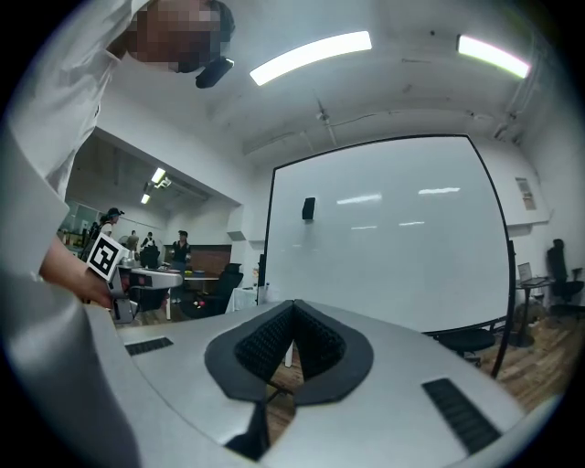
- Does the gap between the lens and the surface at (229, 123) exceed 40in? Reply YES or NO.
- YES
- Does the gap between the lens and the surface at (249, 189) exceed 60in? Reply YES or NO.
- YES
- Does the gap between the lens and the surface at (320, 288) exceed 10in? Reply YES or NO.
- YES
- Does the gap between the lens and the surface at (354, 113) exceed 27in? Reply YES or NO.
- YES
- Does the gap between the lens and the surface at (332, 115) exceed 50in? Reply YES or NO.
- YES
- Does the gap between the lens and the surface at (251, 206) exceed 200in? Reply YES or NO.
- NO
